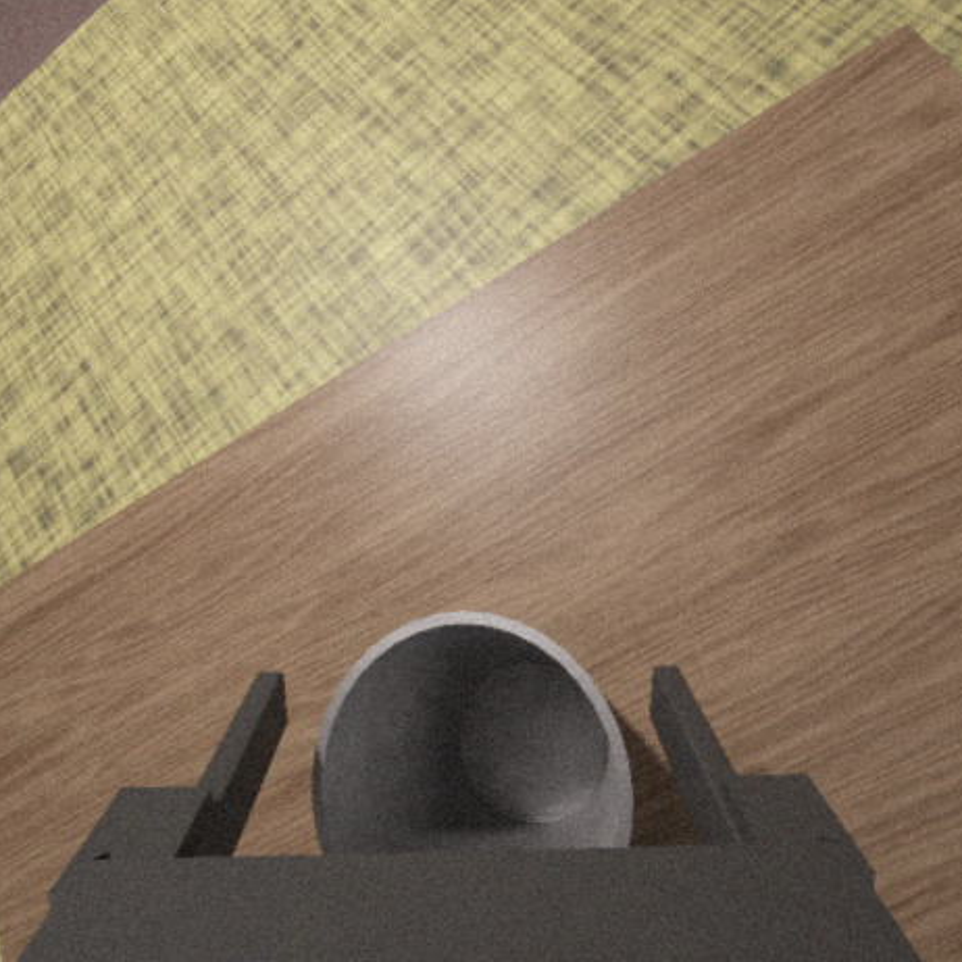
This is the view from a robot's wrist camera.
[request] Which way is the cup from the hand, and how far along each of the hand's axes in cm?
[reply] Left by 0.1 cm, down by 4.9 cm, forward by 4.1 cm.
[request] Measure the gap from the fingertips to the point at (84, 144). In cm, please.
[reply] Around 39.3 cm.
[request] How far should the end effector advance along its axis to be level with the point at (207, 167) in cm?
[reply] Around 22.5 cm.
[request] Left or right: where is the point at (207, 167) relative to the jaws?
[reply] Left.
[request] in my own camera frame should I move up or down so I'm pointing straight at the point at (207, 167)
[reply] Up.
